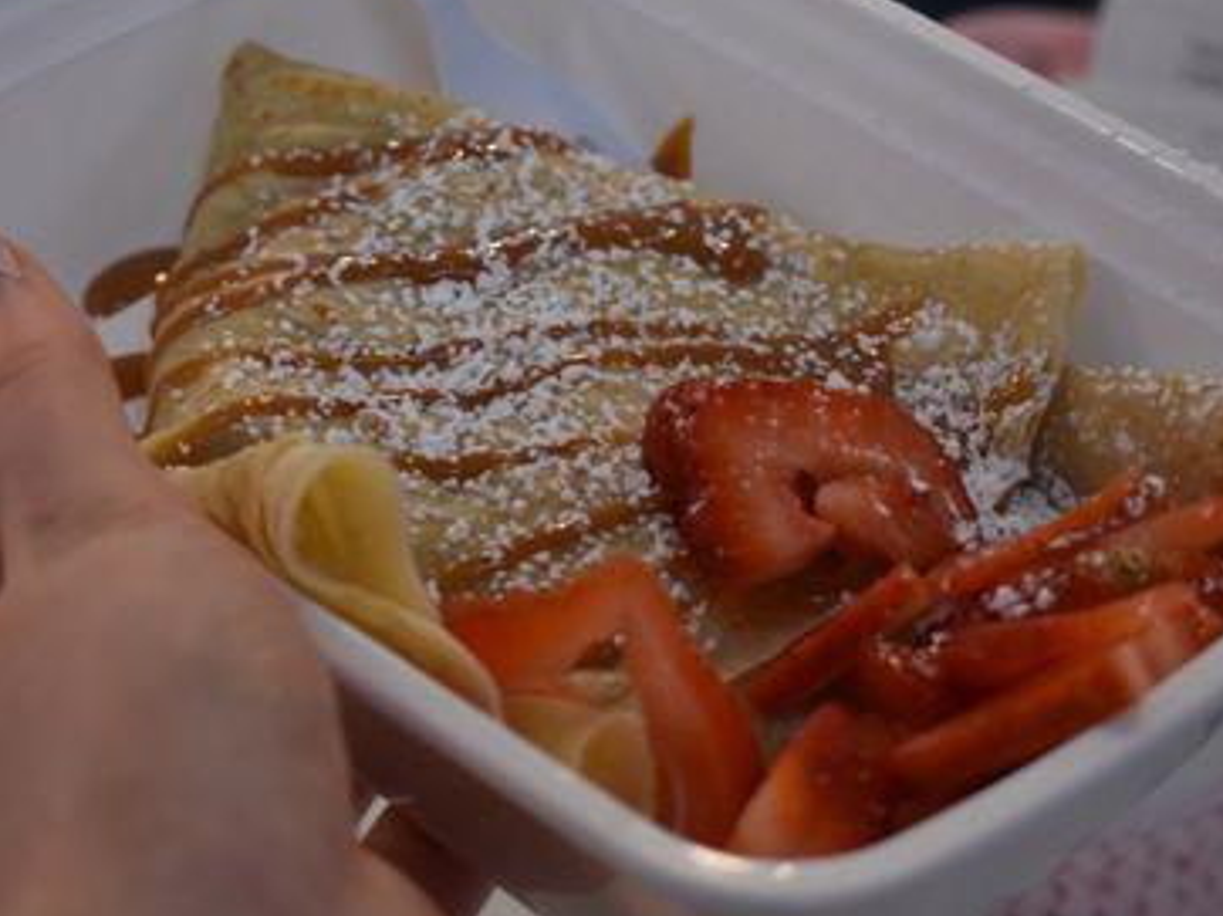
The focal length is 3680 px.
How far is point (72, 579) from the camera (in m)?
0.400
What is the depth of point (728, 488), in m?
0.451
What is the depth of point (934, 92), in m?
0.495
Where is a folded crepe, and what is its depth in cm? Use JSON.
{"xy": [542, 349], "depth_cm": 48.0}
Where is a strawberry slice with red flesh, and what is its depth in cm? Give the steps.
Location: (653, 667)
Endpoints: (515, 593), (755, 785)
Span in pixels = √((755 - 515)² + (785 - 593)²) = 307 px
Physical span ≈ 3.5 cm
Distance from the camera = focal length · physical span / span in pixels = 3680 · 3.5 / 307 = 42.0 cm
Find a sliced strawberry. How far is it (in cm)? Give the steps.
Location: (788, 468)
Endpoints: (650, 458), (967, 498)
Span in pixels = √((967 - 650)² + (498 - 458)²) = 320 px
Physical span ≈ 3.9 cm
Distance from the camera = focal length · physical span / span in pixels = 3680 · 3.9 / 320 = 44.9 cm
